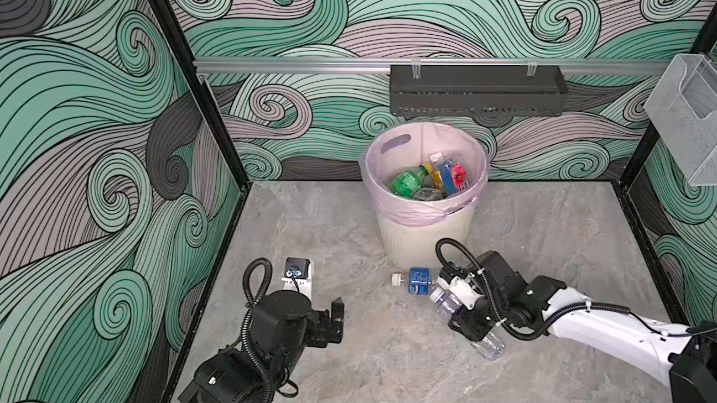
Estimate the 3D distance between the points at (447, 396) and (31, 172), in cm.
80.6
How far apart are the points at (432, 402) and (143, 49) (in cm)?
93.8
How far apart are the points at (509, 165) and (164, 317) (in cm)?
98.6
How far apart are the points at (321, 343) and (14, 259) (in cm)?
44.2
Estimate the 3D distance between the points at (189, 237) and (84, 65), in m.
0.441
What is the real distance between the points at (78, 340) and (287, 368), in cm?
42.3
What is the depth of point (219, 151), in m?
1.142
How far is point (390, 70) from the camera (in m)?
0.938
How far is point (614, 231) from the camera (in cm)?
112.4
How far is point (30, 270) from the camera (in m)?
0.587
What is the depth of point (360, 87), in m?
1.021
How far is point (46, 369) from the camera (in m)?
0.616
